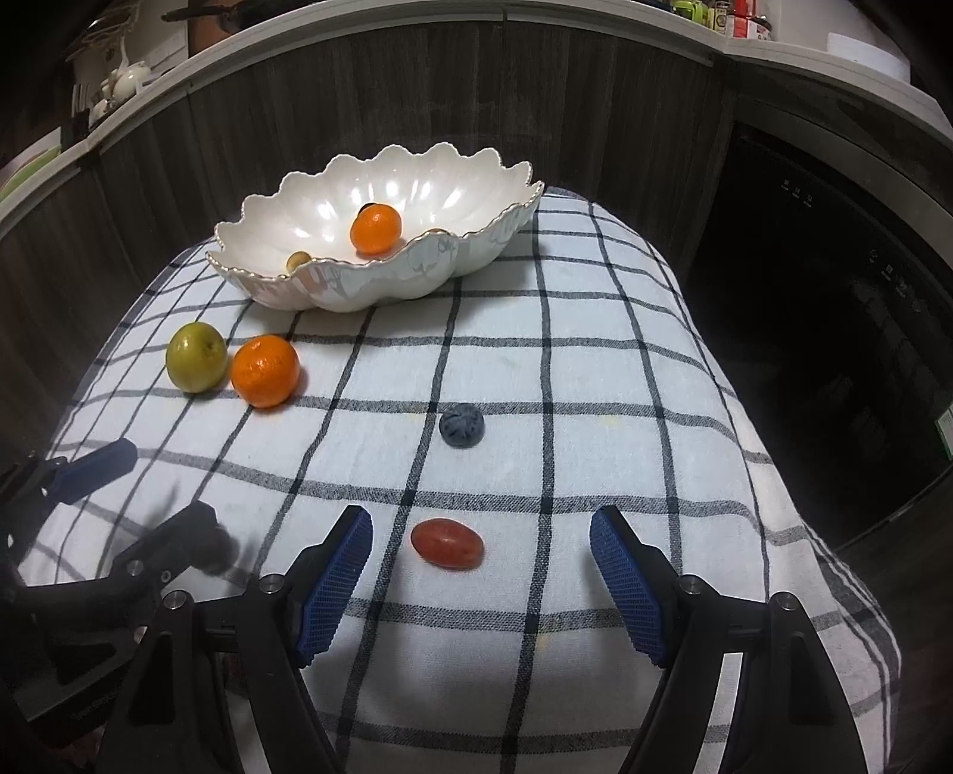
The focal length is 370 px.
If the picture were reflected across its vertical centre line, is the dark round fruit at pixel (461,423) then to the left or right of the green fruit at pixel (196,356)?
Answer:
left
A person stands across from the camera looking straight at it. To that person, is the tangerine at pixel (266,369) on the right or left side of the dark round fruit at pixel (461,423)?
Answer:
right
